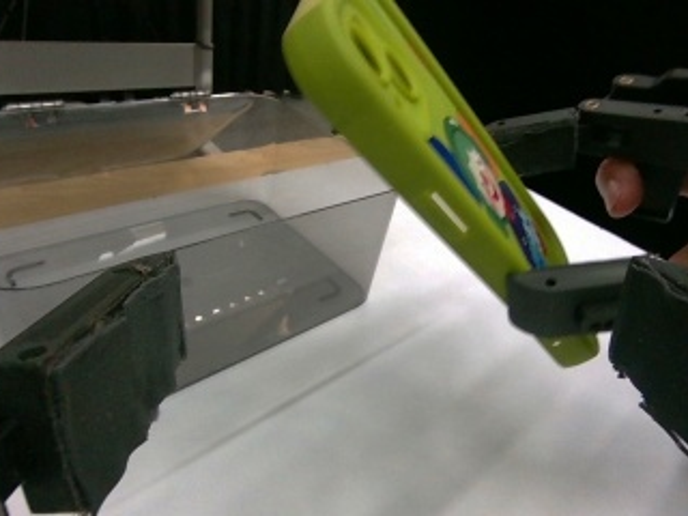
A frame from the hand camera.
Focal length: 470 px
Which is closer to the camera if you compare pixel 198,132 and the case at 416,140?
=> The case at 416,140
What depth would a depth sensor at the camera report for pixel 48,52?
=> 143.0 cm
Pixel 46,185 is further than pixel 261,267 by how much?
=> 7.0 cm
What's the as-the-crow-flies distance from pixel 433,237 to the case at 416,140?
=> 34.5 cm
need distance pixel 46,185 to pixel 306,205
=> 18.5 cm
